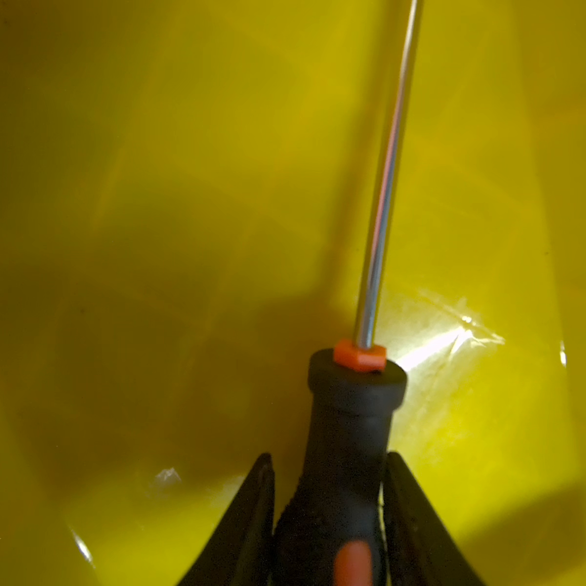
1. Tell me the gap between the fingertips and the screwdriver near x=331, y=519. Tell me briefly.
About 2.1 cm from the screwdriver near x=331, y=519.
